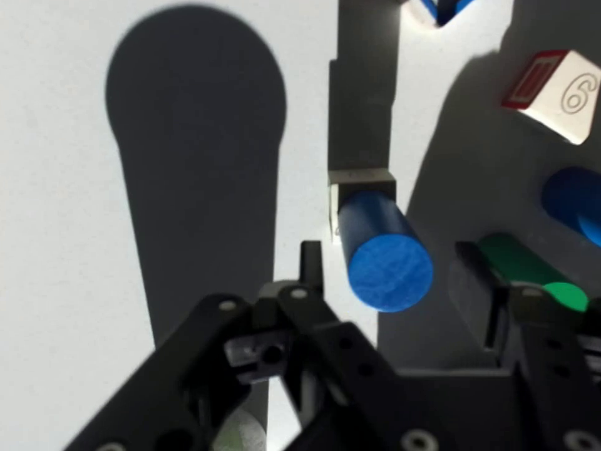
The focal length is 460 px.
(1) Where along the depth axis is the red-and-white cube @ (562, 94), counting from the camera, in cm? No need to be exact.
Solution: It's about 20 cm away.
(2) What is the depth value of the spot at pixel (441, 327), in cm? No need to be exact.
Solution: Estimated at 26 cm.
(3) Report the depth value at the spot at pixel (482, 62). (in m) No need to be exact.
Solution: Roughly 0.22 m.
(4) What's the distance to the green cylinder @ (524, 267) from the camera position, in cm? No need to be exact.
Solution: Looks like 21 cm.
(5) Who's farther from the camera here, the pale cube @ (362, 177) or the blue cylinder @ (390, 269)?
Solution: I think the pale cube.
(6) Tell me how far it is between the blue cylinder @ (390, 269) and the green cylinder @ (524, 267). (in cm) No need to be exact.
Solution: Around 8 cm, point to point.
